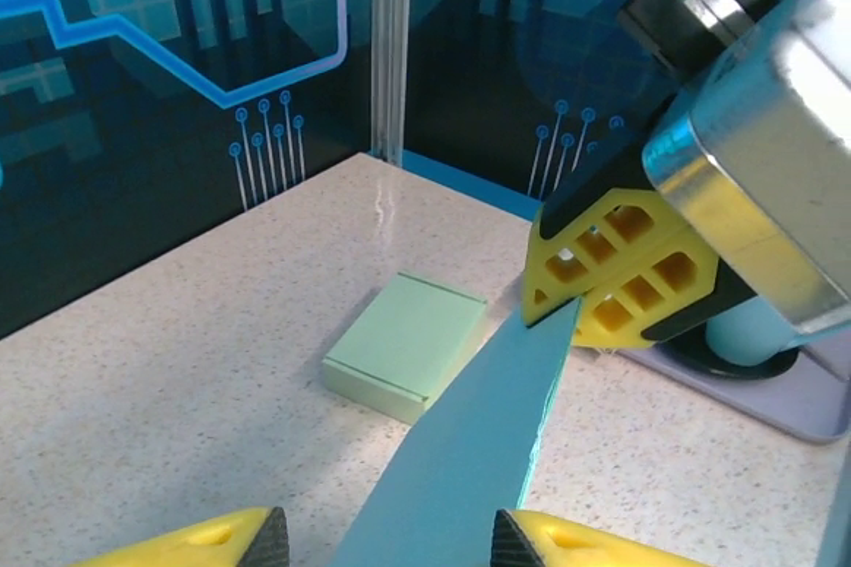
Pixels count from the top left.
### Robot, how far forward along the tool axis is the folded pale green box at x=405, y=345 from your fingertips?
39.9cm

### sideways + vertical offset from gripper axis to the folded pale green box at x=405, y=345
right 1.2cm; down 18.2cm

